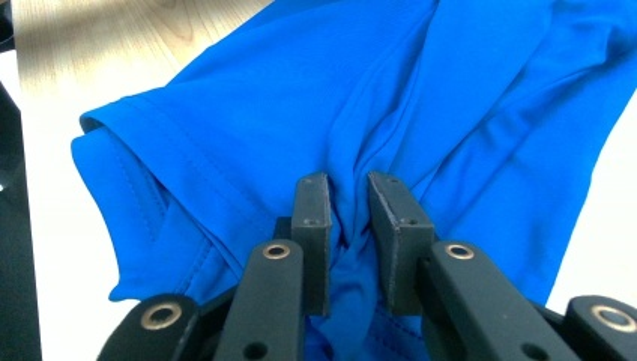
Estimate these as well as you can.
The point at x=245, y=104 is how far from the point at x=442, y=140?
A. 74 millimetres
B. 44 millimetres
A.
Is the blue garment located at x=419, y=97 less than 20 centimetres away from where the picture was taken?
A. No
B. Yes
B.
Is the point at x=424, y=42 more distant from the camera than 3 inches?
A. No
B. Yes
B.
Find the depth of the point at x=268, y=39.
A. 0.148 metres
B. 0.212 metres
A.
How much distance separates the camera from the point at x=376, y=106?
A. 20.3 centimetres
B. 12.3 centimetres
B.
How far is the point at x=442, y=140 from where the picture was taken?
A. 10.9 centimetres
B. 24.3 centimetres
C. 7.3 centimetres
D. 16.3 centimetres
A.
